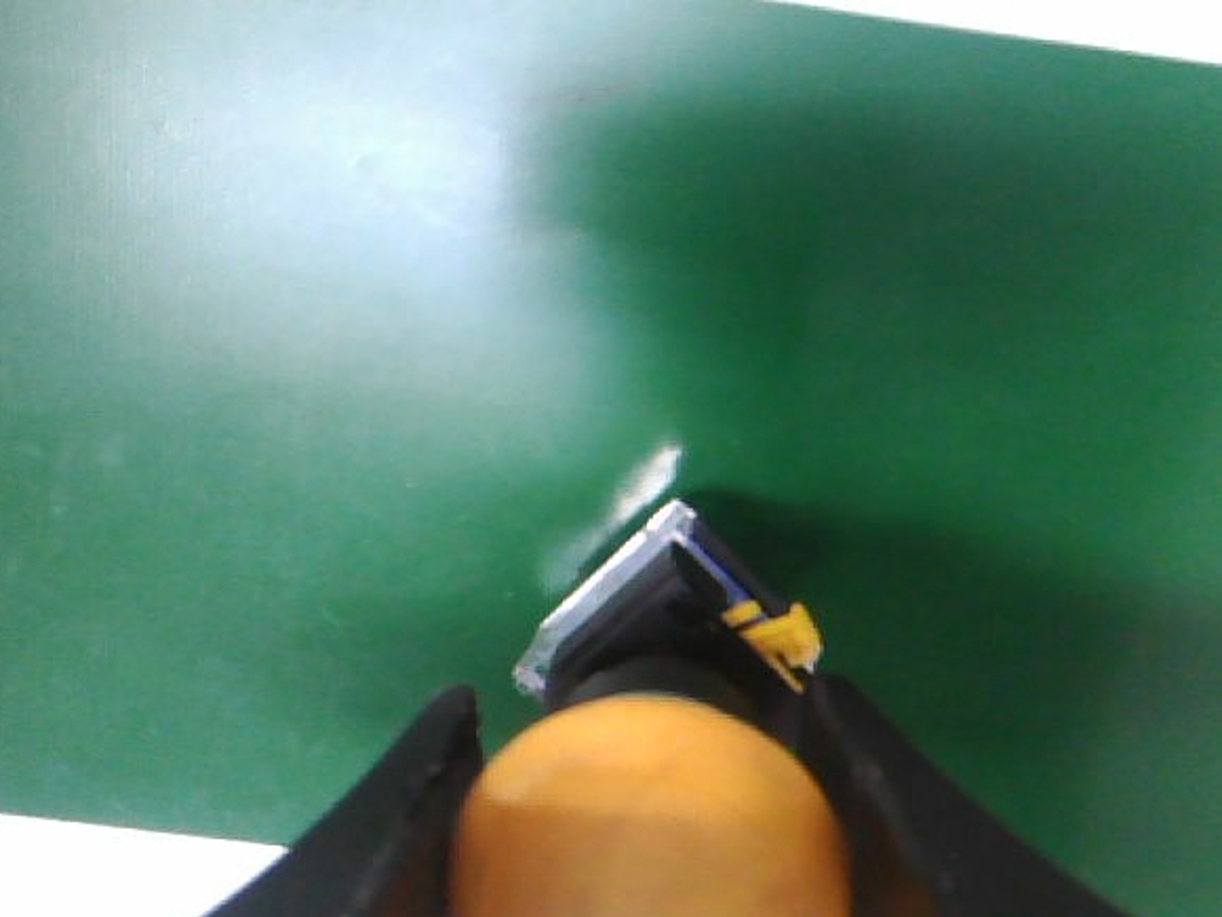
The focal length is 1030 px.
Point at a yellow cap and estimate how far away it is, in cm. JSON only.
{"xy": [654, 854], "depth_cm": 8.5}
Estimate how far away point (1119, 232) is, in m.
0.16
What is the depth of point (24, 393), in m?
0.17
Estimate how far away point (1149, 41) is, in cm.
15.2
